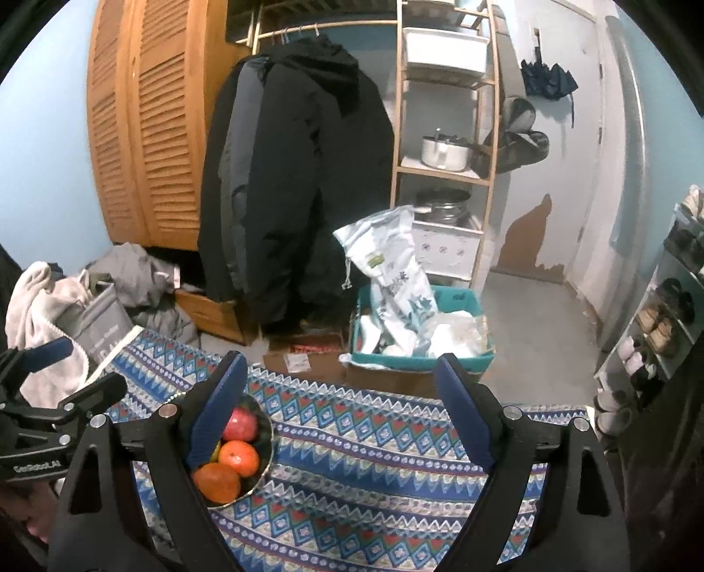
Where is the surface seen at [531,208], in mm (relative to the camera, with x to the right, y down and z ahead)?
(1153, -459, 1295)

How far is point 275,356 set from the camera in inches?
33.06

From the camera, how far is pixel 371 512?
29.9cm

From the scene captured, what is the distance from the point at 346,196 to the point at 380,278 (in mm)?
211

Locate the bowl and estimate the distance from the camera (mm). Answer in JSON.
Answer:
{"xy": [266, 440], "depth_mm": 372}

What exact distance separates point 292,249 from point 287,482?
507mm

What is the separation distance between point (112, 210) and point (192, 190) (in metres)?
0.58

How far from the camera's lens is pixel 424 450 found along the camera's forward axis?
0.39m

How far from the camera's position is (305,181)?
1.911 feet

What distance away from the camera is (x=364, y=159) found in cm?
67.8

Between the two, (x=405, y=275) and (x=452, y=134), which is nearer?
(x=405, y=275)

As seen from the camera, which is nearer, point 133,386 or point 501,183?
point 133,386

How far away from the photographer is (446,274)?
79.9cm

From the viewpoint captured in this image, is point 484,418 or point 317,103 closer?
point 484,418

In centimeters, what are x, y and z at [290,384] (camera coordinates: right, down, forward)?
(-9.5, 18.9, 48.6)

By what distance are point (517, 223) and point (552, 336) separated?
2.334 ft

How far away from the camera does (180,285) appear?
3.302ft

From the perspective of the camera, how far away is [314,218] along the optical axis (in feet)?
2.13
